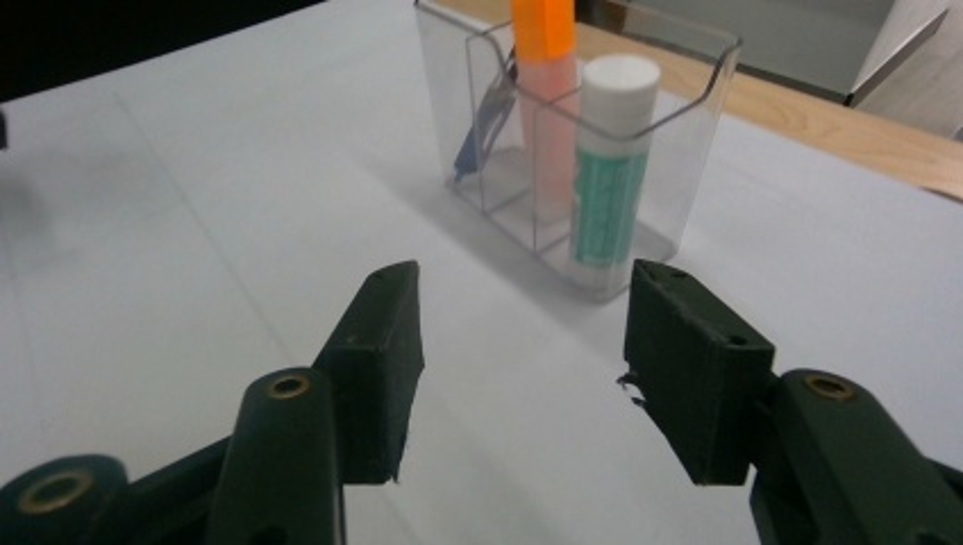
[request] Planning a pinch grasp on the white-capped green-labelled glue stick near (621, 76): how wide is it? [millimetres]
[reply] 23 millimetres
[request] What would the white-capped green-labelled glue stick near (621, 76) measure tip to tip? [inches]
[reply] 3.7 inches
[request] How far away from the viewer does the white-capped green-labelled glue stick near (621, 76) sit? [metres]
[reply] 0.165 metres
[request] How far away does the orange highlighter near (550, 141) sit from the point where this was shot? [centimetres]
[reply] 18.7 centimetres
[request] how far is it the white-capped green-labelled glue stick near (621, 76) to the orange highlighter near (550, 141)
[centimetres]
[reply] 3.4 centimetres
